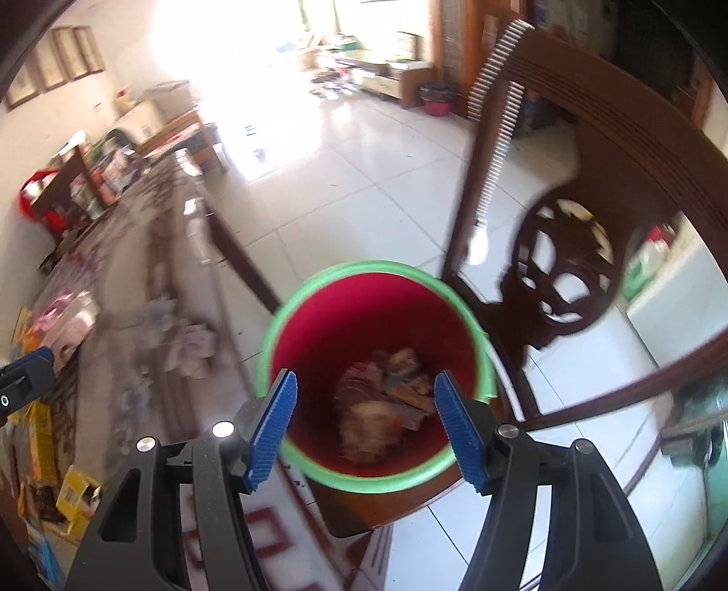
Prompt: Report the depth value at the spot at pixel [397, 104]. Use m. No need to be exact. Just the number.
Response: 2.0

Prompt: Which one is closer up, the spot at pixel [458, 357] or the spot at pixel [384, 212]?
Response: spot at pixel [458, 357]

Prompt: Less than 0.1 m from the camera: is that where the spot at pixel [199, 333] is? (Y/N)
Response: N

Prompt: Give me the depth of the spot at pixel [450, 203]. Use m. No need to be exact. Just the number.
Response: 1.3

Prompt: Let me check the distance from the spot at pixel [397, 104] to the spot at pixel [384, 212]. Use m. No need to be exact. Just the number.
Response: 1.5

